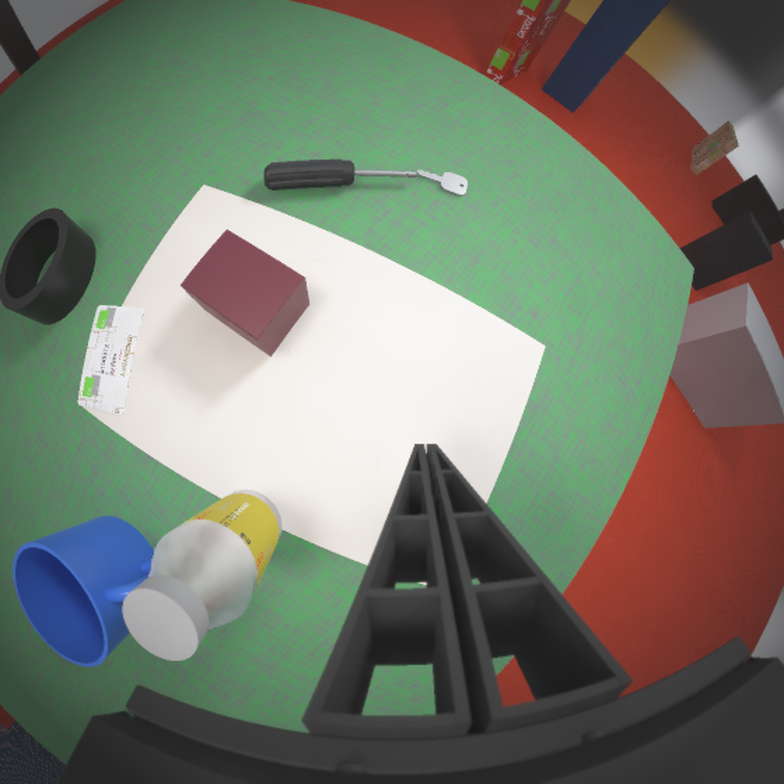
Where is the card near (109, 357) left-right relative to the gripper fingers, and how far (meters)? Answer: 0.242 meters to the left
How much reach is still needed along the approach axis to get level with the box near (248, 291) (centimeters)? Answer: 7.5 centimeters
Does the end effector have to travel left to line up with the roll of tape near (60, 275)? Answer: yep
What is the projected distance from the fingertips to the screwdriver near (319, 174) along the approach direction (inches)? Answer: 6.0 inches
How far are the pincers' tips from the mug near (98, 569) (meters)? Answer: 0.209 meters
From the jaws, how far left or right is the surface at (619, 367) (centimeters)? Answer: 21.0 centimeters to the right
